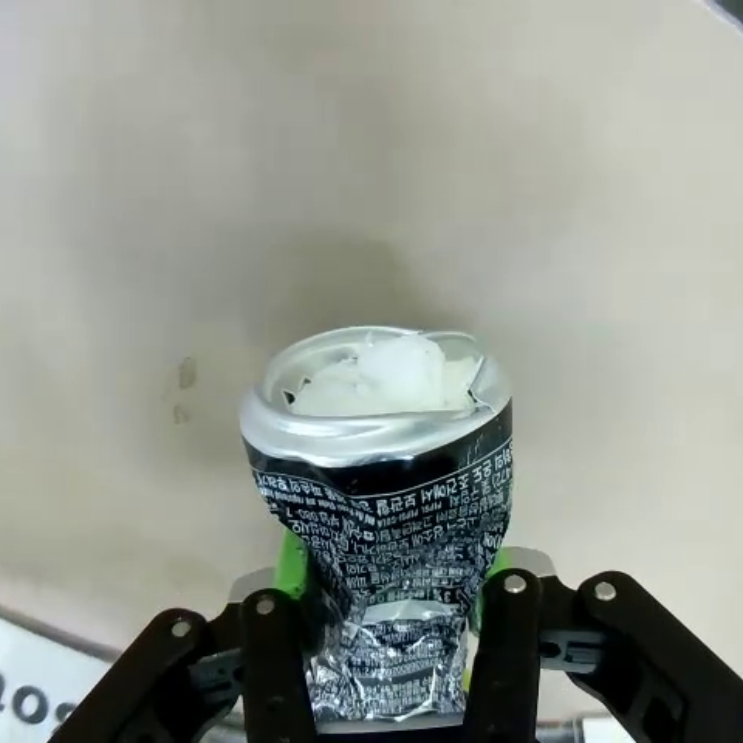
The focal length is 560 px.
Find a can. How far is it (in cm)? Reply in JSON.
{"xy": [397, 502], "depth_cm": 10.7}
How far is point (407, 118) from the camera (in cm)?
13.9
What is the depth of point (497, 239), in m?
0.16
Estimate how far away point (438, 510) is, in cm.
10.9
